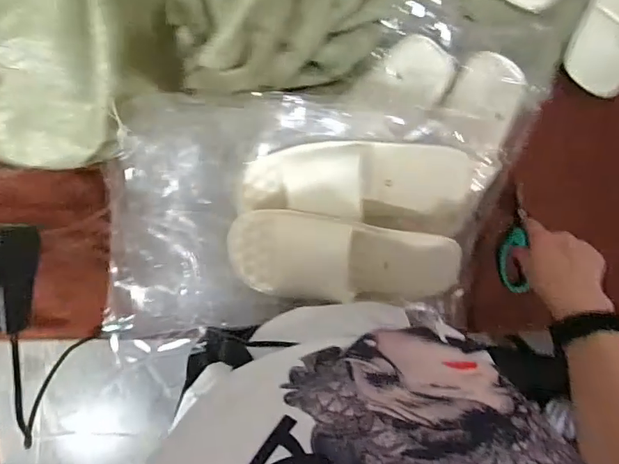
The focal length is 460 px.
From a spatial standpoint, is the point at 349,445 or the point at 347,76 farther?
the point at 347,76

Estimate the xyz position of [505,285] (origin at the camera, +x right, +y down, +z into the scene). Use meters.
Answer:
(0.264, 0.073, 0.623)

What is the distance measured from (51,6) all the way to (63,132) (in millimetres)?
124

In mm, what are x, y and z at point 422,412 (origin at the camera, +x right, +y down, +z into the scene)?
(70, 112, 284)

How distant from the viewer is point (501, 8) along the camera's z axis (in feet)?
2.033

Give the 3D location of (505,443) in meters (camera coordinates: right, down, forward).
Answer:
(0.116, 0.126, 0.271)

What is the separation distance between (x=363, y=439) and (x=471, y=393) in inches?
3.83

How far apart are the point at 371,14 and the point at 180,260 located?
38.8 cm

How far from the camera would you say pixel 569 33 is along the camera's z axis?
635 mm

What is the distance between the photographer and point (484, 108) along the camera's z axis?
56.0 centimetres

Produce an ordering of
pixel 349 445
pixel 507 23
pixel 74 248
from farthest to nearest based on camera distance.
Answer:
pixel 507 23
pixel 74 248
pixel 349 445

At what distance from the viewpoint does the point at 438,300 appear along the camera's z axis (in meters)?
0.584

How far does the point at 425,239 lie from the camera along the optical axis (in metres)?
0.546

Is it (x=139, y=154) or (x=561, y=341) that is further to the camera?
(x=139, y=154)

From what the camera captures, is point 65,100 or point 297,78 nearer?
point 65,100

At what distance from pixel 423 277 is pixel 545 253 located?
13.8 cm

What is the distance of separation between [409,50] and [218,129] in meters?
0.265

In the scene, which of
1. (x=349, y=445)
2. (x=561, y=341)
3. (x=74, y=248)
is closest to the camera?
(x=349, y=445)

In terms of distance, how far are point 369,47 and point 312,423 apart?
48.5cm

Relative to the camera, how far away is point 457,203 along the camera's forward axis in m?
0.579

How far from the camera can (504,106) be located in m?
0.580

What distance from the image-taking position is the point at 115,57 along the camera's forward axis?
455mm

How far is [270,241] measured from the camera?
54.5 cm
